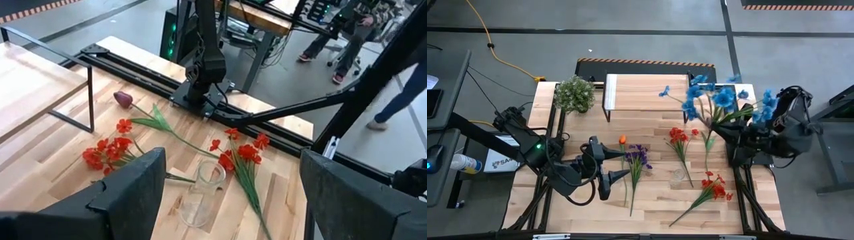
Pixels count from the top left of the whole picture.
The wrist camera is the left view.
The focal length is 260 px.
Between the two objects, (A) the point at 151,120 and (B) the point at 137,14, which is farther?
(B) the point at 137,14

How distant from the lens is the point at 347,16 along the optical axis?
5.101ft

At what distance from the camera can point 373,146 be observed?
7.641ft

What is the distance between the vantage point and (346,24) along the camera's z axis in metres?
1.567

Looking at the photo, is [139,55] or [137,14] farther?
[137,14]

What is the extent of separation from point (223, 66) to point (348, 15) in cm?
129.4

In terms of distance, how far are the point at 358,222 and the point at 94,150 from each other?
0.555 metres

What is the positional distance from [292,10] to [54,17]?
2.277 metres

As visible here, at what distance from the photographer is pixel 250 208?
21.89 inches

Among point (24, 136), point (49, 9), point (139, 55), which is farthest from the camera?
point (49, 9)

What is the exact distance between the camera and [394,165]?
7.225 ft

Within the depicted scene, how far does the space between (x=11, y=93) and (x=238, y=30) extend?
236.2cm

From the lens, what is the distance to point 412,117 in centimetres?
293.8

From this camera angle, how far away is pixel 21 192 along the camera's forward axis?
0.460m

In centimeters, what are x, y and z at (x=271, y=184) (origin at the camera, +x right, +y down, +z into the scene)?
(13.9, 15.3, 62.0)

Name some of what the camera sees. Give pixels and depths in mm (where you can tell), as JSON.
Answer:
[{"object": "dark red tulip", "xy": [122, 99], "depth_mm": 668}, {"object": "clear glass vase", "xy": [201, 191]}]

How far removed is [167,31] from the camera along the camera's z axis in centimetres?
213.9

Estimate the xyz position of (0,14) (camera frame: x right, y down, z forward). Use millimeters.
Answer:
(-1931, -958, 2333)
